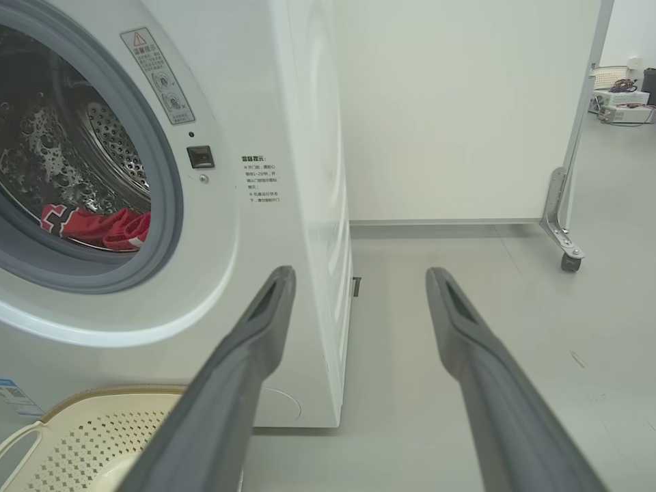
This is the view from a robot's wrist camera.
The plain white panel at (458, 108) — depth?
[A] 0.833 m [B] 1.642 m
[A] 0.833 m
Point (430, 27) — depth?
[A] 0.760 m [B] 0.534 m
[A] 0.760 m
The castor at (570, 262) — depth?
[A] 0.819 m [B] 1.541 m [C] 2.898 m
[A] 0.819 m
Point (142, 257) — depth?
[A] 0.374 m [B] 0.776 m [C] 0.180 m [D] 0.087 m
[A] 0.374 m
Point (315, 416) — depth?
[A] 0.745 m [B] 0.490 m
[B] 0.490 m
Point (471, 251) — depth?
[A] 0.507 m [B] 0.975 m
[B] 0.975 m
